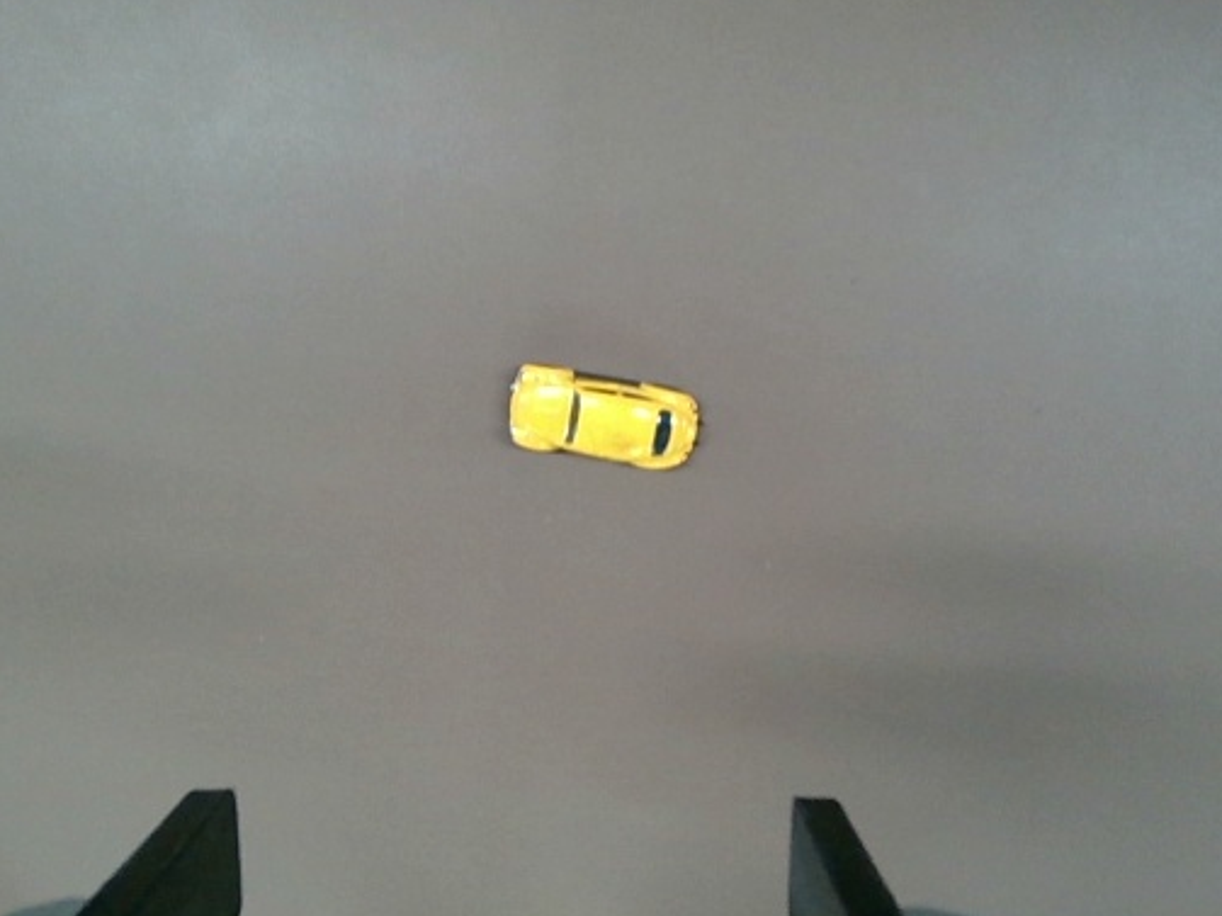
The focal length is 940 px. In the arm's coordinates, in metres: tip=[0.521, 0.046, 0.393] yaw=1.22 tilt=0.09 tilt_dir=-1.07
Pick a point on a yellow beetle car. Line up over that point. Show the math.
Yellow beetle car: pixel (618, 421)
Spot straight below the gripper: (596, 462)
Gap right in the picture ≈ 0.013 m
Gap up in the picture ≈ 0.024 m
Picture right, in the arm's axes = (cos(yaw), sin(yaw)) = (cos(1.22), sin(1.22)) = (0.344, 0.939)
Picture up, in the arm's axes = (-sin(yaw), cos(yaw)) = (-0.939, 0.344)
Move = gap right × picture right + gap up × picture up = 0.013 × (0.344, 0.939) + 0.024 × (-0.939, 0.344) = (-0.018, 0.020) m
New position = tip + move = (0.521, 0.046) + (-0.018, 0.020) = (0.503, 0.066) m
Length of the move = √((-0.018)² + 0.020²) = 0.027 m
Lined up already (within 0.02 m)? 0.027 ≥ 0.02, so no
